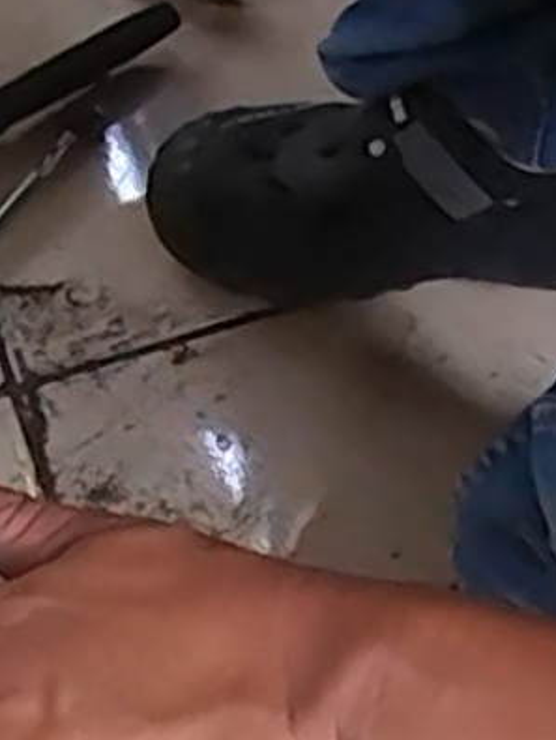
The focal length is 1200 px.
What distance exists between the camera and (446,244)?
569 mm

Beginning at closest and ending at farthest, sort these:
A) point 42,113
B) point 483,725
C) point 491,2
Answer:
1. point 483,725
2. point 491,2
3. point 42,113

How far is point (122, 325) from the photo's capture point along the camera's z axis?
23.28 inches

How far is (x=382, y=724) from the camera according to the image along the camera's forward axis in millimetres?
243

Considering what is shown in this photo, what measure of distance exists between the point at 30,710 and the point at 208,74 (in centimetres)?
48.3

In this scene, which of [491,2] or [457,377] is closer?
[491,2]

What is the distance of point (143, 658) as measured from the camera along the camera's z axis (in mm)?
254

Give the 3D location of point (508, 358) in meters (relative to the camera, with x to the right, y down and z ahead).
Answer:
(0.111, -0.006, 0.602)

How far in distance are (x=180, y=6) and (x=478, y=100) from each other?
0.254 meters

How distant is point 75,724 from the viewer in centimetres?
24.6

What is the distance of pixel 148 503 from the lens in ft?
1.794

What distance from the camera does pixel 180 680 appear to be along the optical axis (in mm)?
251

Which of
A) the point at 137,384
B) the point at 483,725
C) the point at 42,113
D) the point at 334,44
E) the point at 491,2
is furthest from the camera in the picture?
the point at 42,113

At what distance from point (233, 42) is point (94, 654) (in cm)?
49.1

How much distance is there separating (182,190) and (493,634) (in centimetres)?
37.1

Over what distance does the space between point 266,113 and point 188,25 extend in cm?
11.1

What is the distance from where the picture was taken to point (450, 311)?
610mm

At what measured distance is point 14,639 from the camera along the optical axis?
261mm

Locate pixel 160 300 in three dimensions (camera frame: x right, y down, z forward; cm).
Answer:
(-5.9, -3.5, 60.0)

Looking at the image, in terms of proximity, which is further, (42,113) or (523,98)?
(42,113)

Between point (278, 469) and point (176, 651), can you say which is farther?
point (278, 469)

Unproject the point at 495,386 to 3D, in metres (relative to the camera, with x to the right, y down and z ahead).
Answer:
(0.104, 0.007, 0.597)

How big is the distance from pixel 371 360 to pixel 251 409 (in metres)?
0.066
